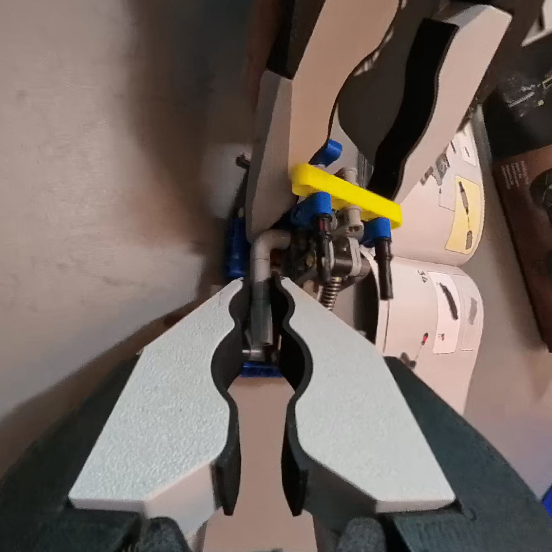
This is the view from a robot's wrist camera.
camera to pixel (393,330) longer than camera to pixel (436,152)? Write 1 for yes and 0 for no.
1

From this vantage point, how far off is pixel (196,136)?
7.0 inches

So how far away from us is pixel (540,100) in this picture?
11.6 inches

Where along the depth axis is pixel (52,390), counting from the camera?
5.3 inches

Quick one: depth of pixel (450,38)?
5.6 inches

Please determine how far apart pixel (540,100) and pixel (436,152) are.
7.3 inches

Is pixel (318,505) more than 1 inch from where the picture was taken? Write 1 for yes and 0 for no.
1

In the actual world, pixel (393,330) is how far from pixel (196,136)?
5.7 inches

